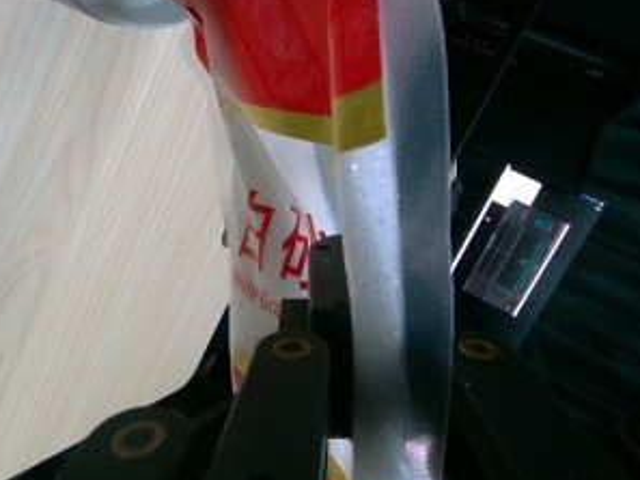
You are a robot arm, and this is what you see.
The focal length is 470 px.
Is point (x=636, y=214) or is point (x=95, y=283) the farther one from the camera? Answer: point (x=636, y=214)
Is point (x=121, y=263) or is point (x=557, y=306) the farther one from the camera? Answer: point (x=557, y=306)
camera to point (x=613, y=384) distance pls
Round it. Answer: about 1.7 meters
